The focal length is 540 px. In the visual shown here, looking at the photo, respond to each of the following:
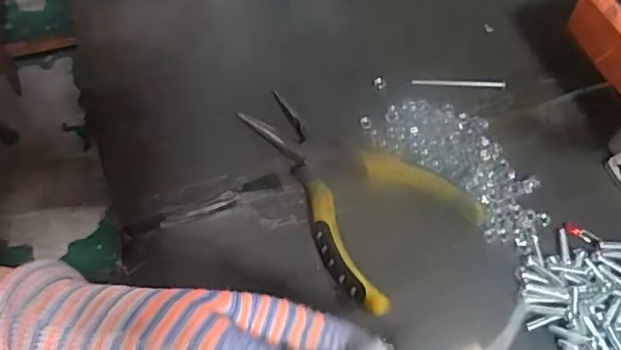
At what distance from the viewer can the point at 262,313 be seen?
0.19 meters

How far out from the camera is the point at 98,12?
0.39 meters

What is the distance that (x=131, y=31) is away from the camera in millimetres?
382

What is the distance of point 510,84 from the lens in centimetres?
36.9

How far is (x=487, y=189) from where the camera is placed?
0.32 meters

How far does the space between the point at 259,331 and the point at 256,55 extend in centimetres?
24.0

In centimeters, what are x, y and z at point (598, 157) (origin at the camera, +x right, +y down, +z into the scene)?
(18.0, -1.1, 33.9)

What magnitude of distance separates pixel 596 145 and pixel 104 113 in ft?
1.03

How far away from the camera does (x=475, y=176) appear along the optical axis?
32.3 centimetres

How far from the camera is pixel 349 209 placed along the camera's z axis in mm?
310

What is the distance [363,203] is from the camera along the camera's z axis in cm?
31.0

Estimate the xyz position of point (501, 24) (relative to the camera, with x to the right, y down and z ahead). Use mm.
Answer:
(144, -113, 406)

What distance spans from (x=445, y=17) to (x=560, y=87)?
3.89 inches

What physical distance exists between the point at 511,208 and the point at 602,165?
7.2 centimetres

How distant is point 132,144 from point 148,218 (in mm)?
52

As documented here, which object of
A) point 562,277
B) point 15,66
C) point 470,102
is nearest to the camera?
point 562,277

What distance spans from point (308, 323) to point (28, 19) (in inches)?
60.41

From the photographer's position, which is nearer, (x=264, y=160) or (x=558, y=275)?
(x=558, y=275)

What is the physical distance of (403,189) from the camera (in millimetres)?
311

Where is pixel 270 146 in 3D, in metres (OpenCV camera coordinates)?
(-0.025, -0.018, 0.337)

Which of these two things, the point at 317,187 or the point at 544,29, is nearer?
the point at 317,187

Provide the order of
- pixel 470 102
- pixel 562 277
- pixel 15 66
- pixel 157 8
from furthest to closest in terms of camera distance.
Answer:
pixel 15 66
pixel 157 8
pixel 470 102
pixel 562 277

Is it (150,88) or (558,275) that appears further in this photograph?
(150,88)
